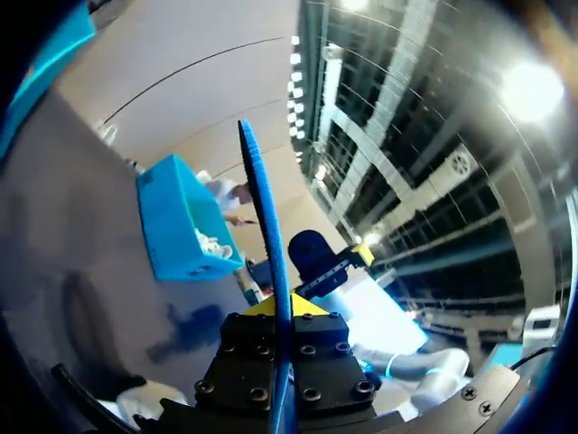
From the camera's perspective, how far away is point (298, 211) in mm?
2749

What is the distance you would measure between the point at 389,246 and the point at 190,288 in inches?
273.99

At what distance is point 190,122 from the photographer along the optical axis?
4.811 ft

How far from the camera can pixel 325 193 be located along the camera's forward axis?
25.649 feet

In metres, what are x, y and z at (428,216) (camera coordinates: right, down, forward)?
(3.875, -0.132, 4.206)

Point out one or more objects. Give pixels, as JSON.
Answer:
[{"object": "insole", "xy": [266, 235]}, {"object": "shoe", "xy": [144, 398]}]

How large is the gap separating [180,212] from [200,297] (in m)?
0.277

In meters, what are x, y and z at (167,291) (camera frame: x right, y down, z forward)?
(-0.277, 0.162, 0.357)

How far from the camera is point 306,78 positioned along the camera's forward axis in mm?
4841

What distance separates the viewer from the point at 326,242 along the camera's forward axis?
314mm

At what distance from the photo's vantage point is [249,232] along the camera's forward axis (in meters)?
2.619

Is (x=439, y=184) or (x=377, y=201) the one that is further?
(x=377, y=201)

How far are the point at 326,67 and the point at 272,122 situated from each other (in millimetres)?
4621

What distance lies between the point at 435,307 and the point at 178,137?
7.705 m

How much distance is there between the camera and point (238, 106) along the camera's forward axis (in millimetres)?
1596

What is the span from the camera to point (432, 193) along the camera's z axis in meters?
3.684

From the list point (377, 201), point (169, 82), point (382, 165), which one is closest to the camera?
point (169, 82)

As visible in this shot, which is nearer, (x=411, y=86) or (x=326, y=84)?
(x=411, y=86)
